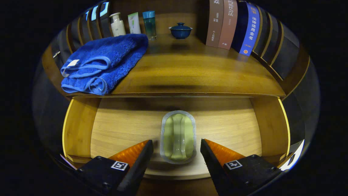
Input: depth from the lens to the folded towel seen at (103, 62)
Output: approx. 0.114 m
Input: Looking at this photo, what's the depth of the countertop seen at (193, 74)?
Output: approx. 0.153 m
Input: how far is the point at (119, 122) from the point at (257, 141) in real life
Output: approx. 0.383 m
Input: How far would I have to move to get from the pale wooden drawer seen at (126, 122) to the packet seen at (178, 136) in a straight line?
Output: approx. 0.139 m
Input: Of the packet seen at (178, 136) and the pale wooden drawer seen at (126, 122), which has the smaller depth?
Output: the packet
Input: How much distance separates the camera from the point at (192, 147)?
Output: approx. 0.175 m
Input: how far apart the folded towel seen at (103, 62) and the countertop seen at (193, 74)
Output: approx. 0.144 m
